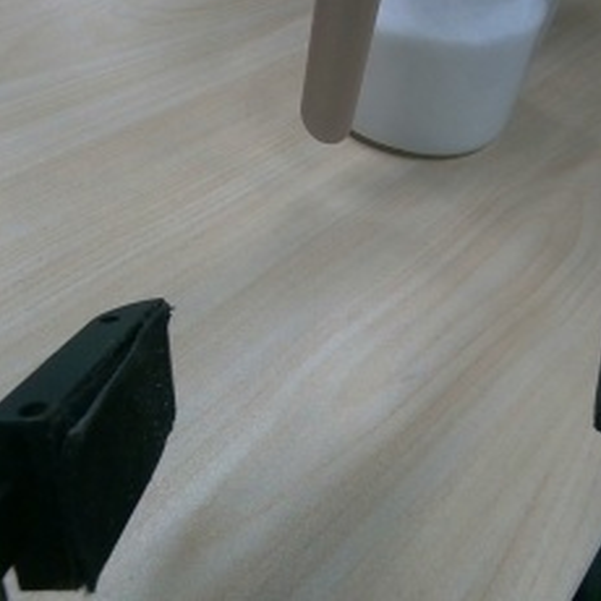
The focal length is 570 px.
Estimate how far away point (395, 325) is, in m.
0.16
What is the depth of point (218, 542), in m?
0.12
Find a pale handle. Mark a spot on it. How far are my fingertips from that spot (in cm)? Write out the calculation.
Where the fingertips would meet: at (390, 325), depth ≈ 11.4 cm
Pale handle: at (335, 30), depth ≈ 14.9 cm
Ahead = object depth - fingertip depth = 14.9 - 11.4 = 3.5 cm
Right of the fingertips ≈ -1.1 cm
Down from the fingertips ≈ -7.5 cm
Straight-line distance = √(ahead² + right² + down²) = √(3.5² + (-1.1)² + (-7.5)²) = 8.3 cm
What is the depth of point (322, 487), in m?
0.13
